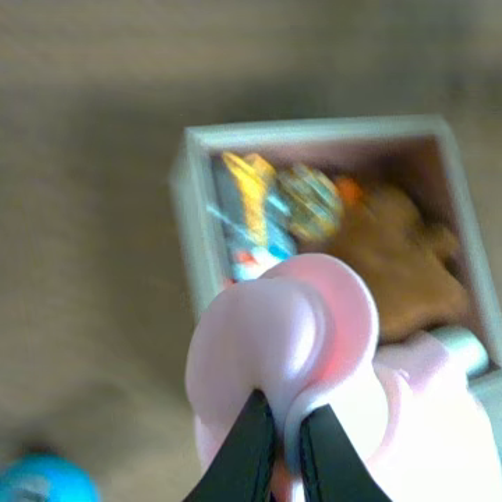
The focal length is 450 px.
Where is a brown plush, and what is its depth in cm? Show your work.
Pixel: (396, 250)
Edges: (364, 199), (438, 322)
Span in the image = sqrt((438 - 364)^2 + (322 - 199)^2) = 144 px
True span ≈ 10.5 cm
Distance from the camera = focal length * true span / span in the image = 450 * 10.5 / 144 = 32.8 cm
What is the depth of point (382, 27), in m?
0.459
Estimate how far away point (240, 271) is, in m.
0.288
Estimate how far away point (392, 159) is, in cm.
37.4
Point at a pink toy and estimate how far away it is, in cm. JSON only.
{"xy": [285, 333], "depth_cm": 9.5}
